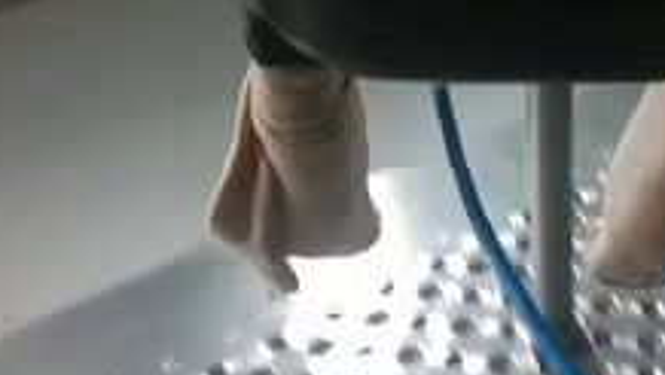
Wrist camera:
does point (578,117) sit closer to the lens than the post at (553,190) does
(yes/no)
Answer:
No.
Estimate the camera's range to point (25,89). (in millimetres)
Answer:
2023 millimetres.
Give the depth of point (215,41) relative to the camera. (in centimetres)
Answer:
207.1 centimetres.
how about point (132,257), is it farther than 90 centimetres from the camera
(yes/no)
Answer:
Yes.
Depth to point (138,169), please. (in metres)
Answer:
1.696 metres.
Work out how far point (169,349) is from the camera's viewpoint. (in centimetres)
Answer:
30.1 centimetres.
